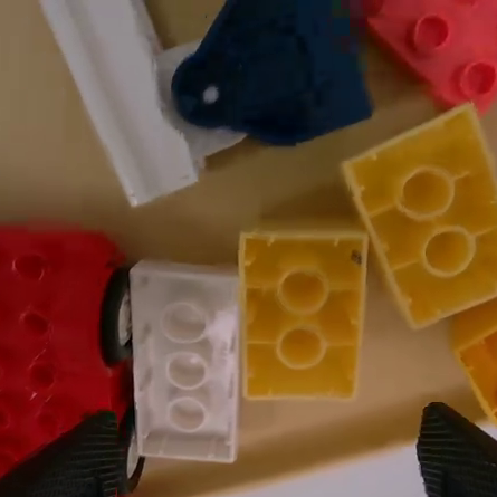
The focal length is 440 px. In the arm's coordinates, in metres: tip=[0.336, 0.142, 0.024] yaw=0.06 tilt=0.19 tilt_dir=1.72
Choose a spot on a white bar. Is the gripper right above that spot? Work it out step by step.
White bar: pixel (121, 94)
Going straight down, the gripper lands at: (273, 369)
Gap right in the picture ~ -0.029 m
Gap up in the picture ~ 0.069 m
Picture right, in the arm's axes = (cos(yaw), sin(yaw)) = (cos(0.06), sin(0.06)) = (0.998, 0.060)
Picture up, in the arm's axes = (-sin(yaw), cos(yaw)) = (-0.060, 0.998)
Move = gap right * picture right + gap up * picture up = -0.029 * (0.998, 0.060) + 0.069 * (-0.060, 0.998) = (-0.033, 0.067) m
Goal = tip + move = (0.336, 0.142) + (-0.033, 0.067) = (0.303, 0.209) m
Distance to move = sqrt((-0.033)**2 + 0.067**2) = 0.075 m
Lined up (within 0.02 m)? 0.075 >= 0.02, so no
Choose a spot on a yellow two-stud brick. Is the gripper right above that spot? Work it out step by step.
Yellow two-stud brick: pixel (302, 316)
Going straight down, the gripper lands at: (273, 369)
Gap right in the picture ~ 0.008 m
Gap up in the picture ~ 0.016 m
Picture right, in the arm's axes = (cos(yaw), sin(yaw)) = (cos(0.06), sin(0.06)) = (0.998, 0.060)
Picture up, in the arm's axes = (-sin(yaw), cos(yaw)) = (-0.060, 0.998)
Move = gap right * picture right + gap up * picture up = 0.008 * (0.998, 0.060) + 0.016 * (-0.060, 0.998) = (0.007, 0.016) m
Goal = tip + move = (0.336, 0.142) + (0.007, 0.016) = (0.343, 0.158) m
Distance to move = sqrt(0.007**2 + 0.016**2) = 0.017 m
Lined up (within 0.02 m)? 0.017 < 0.02, so yes
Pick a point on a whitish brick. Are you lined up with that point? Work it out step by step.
Whitish brick: pixel (184, 364)
Going straight down, the gripper lands at: (273, 369)
Gap right in the picture ~ -0.027 m
Gap up in the picture ~ -0.003 m
Picture right, in the arm's axes = (cos(yaw), sin(yaw)) = (cos(0.06), sin(0.06)) = (0.998, 0.060)
Picture up, in the arm's axes = (-sin(yaw), cos(yaw)) = (-0.060, 0.998)
Move = gap right * picture right + gap up * picture up = -0.027 * (0.998, 0.060) + (-0.003) * (-0.060, 0.998) = (-0.027, -0.005) m
Goal = tip + move = (0.336, 0.142) + (-0.027, -0.005) = (0.309, 0.137) m
Distance to move = sqrt((-0.027)**2 + (-0.005)**2) = 0.027 m
Lined up (within 0.02 m)? 0.027 >= 0.02, so no
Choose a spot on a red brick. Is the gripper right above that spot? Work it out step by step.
Red brick: pixel (461, 46)
Going straight down, the gripper lands at: (273, 369)
Gap right in the picture ~ 0.045 m
Gap up in the picture ~ 0.083 m
Picture right, in the arm's axes = (cos(yaw), sin(yaw)) = (cos(0.06), sin(0.06)) = (0.998, 0.060)
Picture up, in the arm's axes = (-sin(yaw), cos(yaw)) = (-0.060, 0.998)
Move = gap right * picture right + gap up * picture up = 0.045 * (0.998, 0.060) + 0.083 * (-0.060, 0.998) = (0.040, 0.086) m
Goal = tip + move = (0.336, 0.142) + (0.040, 0.086) = (0.376, 0.228) m
Distance to move = sqrt(0.040**2 + 0.086**2) = 0.095 m
Lined up (within 0.02 m)? 0.095 >= 0.02, so no
